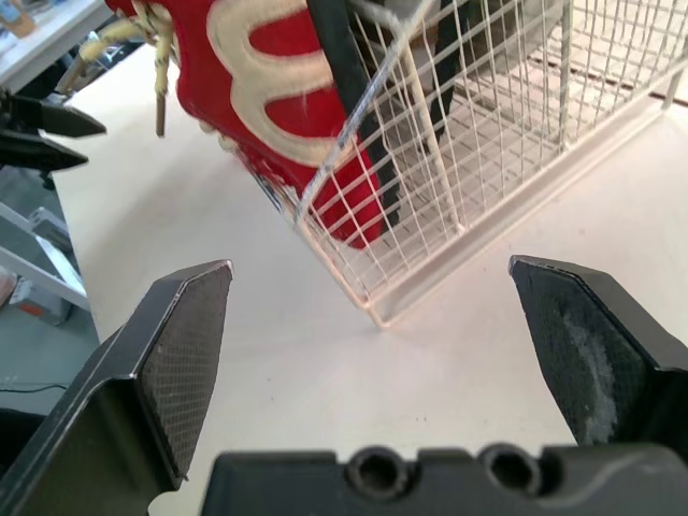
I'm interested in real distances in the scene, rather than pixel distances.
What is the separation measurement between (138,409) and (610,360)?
74 millimetres

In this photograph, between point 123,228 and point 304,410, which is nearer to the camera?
point 304,410

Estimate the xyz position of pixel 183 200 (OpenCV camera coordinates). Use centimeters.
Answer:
(-14.3, -5.2, 38.2)

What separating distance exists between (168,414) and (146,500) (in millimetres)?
14

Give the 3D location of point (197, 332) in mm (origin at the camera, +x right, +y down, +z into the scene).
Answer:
(-27, 14, 80)

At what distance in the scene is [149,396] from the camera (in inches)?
2.45

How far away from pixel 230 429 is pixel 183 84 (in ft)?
0.608

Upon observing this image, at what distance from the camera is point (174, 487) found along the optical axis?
70 mm

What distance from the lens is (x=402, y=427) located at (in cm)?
20.4

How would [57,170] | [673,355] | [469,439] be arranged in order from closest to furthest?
[673,355] < [469,439] < [57,170]

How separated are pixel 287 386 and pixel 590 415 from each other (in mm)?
190

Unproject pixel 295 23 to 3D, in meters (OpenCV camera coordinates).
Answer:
(-0.013, -0.069, 0.122)

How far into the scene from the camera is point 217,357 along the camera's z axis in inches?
3.65

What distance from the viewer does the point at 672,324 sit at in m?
0.183

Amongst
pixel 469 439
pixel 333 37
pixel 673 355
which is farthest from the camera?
pixel 469 439

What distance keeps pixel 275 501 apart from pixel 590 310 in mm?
59

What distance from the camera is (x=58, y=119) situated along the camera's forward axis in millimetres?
375

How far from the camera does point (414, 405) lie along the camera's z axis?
0.207m

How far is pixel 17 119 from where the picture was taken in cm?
35.6

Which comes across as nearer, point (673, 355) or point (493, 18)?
point (673, 355)

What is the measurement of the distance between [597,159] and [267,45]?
21.3cm

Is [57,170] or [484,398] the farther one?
[57,170]

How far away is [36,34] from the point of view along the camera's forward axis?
3.752ft
